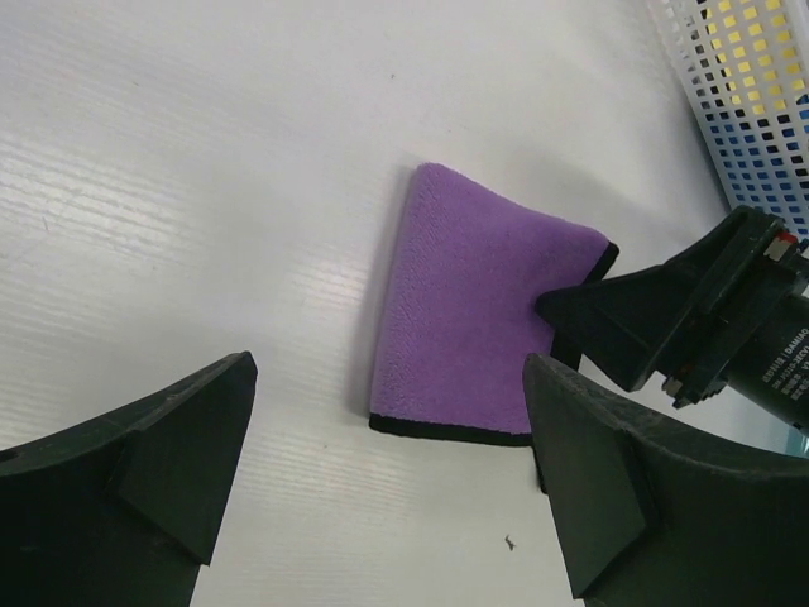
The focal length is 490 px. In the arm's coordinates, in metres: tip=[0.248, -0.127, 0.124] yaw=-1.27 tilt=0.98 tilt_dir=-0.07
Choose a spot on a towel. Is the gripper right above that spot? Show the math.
Towel: at (387, 405)
Going straight down, the gripper lands at: (289, 335)
Error right in the image ≈ 0.051 m
Error up in the image ≈ -0.040 m
Image right, in the arm's axes = (cos(yaw), sin(yaw)) = (cos(-1.27), sin(-1.27)) = (0.296, -0.955)
Image up, in the arm's axes = (-sin(yaw), cos(yaw)) = (0.955, 0.296)
Move = error right * image right + error up * image up = 0.051 * (0.296, -0.955) + (-0.040) * (0.955, 0.296) = (-0.023, -0.061) m
Goal = tip + move = (0.248, -0.127) + (-0.023, -0.061) = (0.225, -0.188) m
Length of the move = sqrt((-0.023)^2 + (-0.061)^2) = 0.065 m
Lined up (within 0.02 m)? 0.065 >= 0.02, so no
